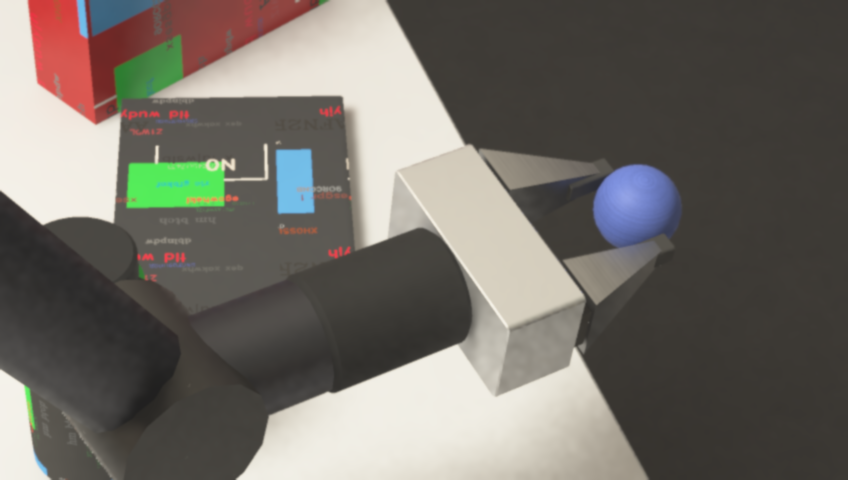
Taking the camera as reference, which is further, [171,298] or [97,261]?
[97,261]

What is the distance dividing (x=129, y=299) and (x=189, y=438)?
0.06 m

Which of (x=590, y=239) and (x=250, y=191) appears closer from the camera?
(x=250, y=191)

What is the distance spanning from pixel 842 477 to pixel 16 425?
1343mm

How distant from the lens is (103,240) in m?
0.88

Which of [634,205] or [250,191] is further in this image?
[250,191]

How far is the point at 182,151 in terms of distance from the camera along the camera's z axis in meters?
1.13

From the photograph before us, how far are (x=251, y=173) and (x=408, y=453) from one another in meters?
0.23

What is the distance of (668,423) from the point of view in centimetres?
217.4

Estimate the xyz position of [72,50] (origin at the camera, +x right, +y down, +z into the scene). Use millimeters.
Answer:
(-212, -115, 1142)

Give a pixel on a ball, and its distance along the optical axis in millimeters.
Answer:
[636, 205], 841 millimeters

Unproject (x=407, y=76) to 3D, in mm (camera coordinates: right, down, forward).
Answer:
(-11, -105, 1218)

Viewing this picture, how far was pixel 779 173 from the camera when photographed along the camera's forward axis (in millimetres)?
2526

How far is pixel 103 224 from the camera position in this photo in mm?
893

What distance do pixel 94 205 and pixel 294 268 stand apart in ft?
0.45

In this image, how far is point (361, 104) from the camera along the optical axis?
1.19 metres

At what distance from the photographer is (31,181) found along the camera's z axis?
112.4 cm

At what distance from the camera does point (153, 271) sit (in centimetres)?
104.8
